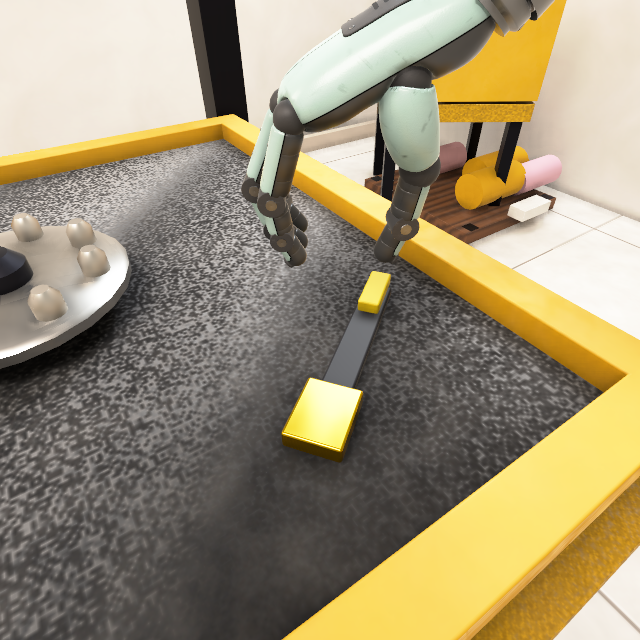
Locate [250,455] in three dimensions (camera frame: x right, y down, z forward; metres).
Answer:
(-0.043, 0.085, 0.268)

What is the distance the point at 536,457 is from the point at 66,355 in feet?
1.109

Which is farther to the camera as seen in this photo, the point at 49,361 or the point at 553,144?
the point at 553,144

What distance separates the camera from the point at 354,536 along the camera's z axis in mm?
230

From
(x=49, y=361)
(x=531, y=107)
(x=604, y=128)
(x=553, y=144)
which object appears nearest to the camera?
(x=49, y=361)

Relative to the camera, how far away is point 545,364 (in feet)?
1.058

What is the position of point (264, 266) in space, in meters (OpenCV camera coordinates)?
(-0.056, -0.054, 0.429)

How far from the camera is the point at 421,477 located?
25.5cm

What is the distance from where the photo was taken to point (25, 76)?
5.294 ft

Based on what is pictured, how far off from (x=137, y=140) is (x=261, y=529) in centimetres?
62.5

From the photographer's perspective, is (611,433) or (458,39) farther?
(611,433)

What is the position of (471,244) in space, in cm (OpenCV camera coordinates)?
(57.4, -28.6, 162.2)

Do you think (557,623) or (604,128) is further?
(604,128)

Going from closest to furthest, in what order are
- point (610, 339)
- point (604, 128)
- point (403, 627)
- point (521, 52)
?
point (403, 627) < point (610, 339) < point (521, 52) < point (604, 128)

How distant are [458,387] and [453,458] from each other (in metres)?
0.059

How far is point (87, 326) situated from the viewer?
0.322 meters

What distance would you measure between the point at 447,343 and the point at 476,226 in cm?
142.5

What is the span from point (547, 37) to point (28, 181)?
1519 mm

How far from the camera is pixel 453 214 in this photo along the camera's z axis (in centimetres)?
170.1

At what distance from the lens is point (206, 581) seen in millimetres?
214

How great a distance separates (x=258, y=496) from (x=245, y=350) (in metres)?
0.122

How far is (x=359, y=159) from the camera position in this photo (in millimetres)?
2301

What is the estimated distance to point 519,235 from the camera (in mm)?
1668
